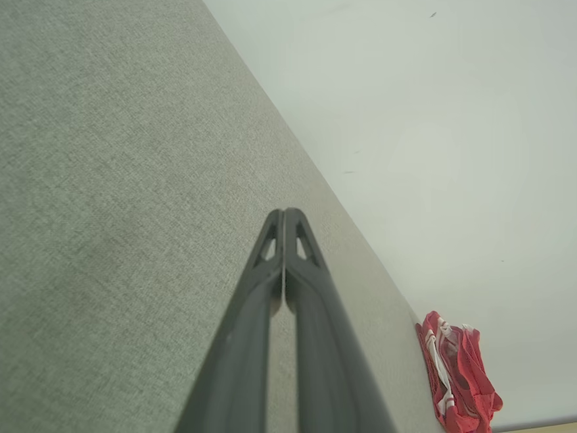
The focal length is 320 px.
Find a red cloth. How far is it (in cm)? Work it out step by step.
Location: (466, 401)
Edge pixels: (429, 379), (483, 366)
Apparent span = sqrt((483 - 429)**2 + (379 - 366)**2) = 56 px
True span ~ 9.0 cm
Distance = focal length * true span / apparent span = 320 * 9.0 / 56 = 51.4 cm
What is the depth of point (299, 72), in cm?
55.1
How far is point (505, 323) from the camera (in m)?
0.83
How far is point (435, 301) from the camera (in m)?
0.83
